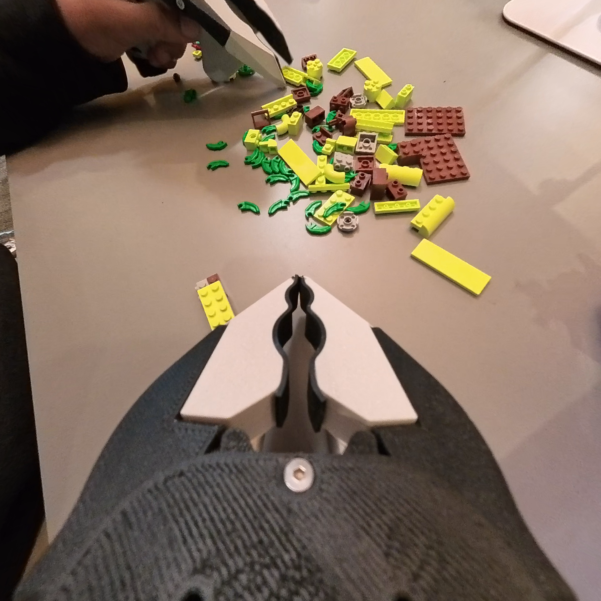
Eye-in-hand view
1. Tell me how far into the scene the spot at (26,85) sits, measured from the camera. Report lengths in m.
About 0.226 m.
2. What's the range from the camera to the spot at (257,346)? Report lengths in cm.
About 8.5 cm.
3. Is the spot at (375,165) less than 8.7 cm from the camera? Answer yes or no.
No.
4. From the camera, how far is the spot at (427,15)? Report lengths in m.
About 0.284 m.
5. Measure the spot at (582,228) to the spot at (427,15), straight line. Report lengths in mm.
About 298 mm.
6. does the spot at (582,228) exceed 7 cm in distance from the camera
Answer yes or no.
Yes.
